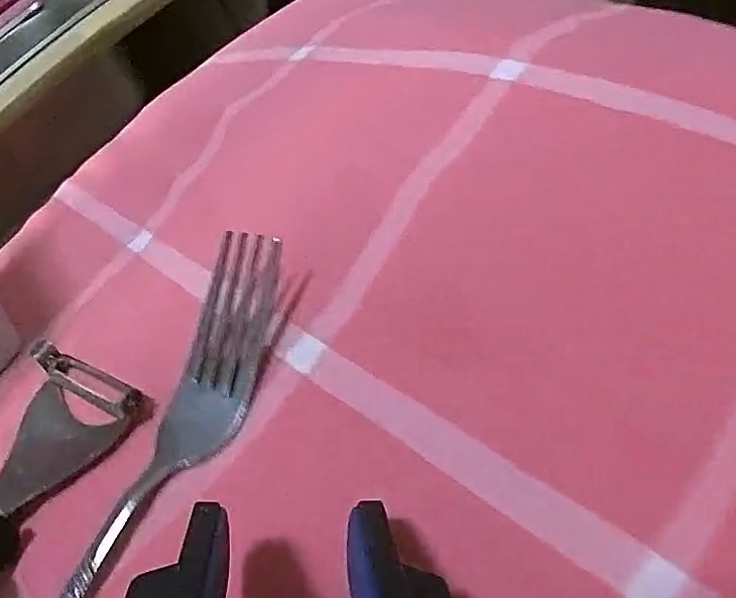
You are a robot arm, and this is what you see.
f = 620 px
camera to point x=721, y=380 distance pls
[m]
around 0.105 m

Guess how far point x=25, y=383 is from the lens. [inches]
around 7.5 in

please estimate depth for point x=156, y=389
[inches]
around 6.5 in

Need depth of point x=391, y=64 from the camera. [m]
around 0.209 m

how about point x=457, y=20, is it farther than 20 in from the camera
nope

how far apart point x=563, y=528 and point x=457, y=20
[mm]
around 183 mm

